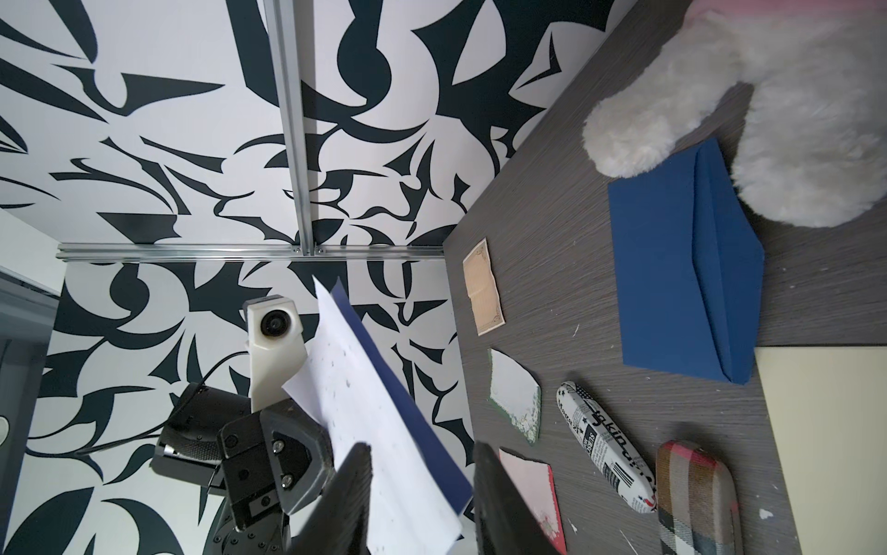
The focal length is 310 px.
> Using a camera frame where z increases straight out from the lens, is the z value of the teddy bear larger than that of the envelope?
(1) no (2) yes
1
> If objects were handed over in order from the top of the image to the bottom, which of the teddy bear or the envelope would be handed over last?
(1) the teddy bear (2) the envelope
2
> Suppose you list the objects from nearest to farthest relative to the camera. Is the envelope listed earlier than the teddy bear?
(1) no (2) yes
1
